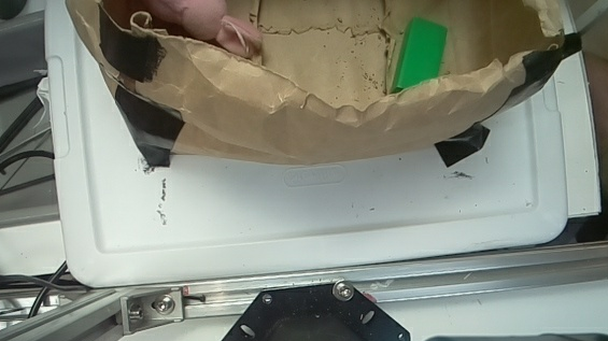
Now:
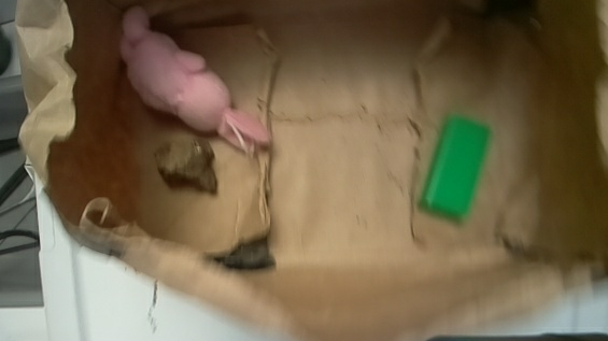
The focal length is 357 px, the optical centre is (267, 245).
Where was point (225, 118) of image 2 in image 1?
[224, 23]
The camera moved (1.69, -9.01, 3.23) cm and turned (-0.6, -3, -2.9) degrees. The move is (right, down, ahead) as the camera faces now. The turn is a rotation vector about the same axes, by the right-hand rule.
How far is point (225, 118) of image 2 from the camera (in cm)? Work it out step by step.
In image 1: (224, 23)
Lens distortion: too large to triangulate
Depth by eye ≈ 24.1 cm
